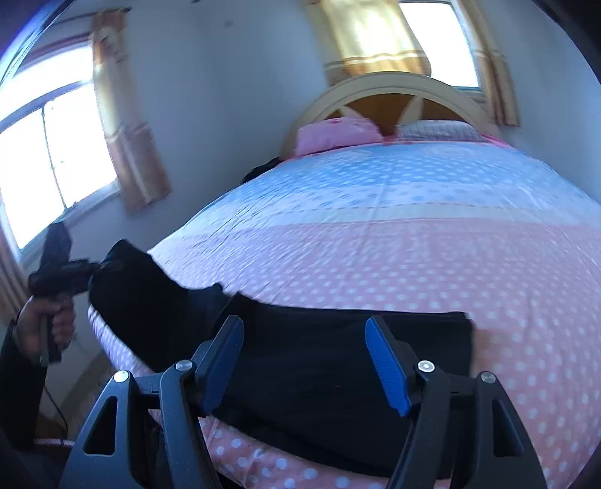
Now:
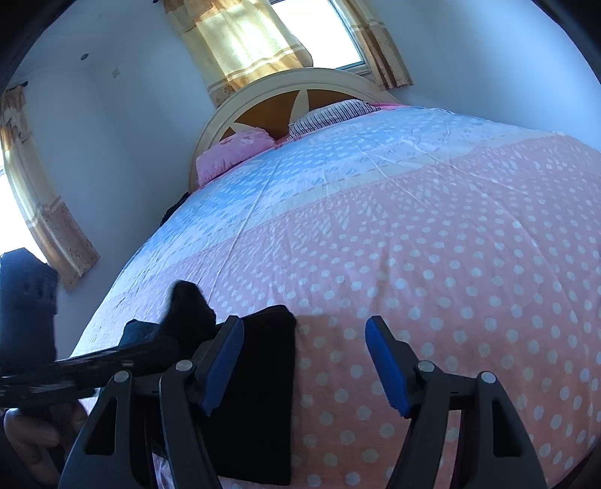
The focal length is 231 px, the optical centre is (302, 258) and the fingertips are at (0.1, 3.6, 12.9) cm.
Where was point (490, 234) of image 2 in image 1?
[591, 306]
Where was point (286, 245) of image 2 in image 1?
[434, 252]
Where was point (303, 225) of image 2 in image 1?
[448, 239]
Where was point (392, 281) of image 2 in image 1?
[537, 321]
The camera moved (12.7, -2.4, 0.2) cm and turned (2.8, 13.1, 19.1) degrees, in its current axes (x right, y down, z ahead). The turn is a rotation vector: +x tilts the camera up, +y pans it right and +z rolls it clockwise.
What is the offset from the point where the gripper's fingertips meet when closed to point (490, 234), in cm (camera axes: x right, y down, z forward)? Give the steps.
Same point in image 1: (591, 306)
Lens distortion: too large to triangulate
Depth by eye: about 15.5 cm
Right of the camera: about 16.7 cm
Down from the camera: about -2.2 cm
From the fingertips = (right, down, depth) - fingertips = (16.7, -2.2, 15.5) - (0.1, 3.6, 12.9) = (16.6, -5.8, 2.6) cm
Between the fingers? no
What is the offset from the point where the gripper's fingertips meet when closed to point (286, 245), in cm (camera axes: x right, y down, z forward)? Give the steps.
Same point in image 1: (434, 252)
Lens distortion: too large to triangulate
Depth by eye: about 31.6 cm
Right of the camera = (x - centre x) * depth / focal length = (286 - 302) * 31.6 / 231 = -2.2 cm
Down from the camera = (y - centre y) * depth / focal length = (245 - 258) * 31.6 / 231 = -1.8 cm
From the fingertips = (right, down, depth) - fingertips = (-2.2, -1.8, 31.6) - (0.1, 3.6, 12.9) = (-2.3, -5.4, 18.7) cm
Between the fingers? no
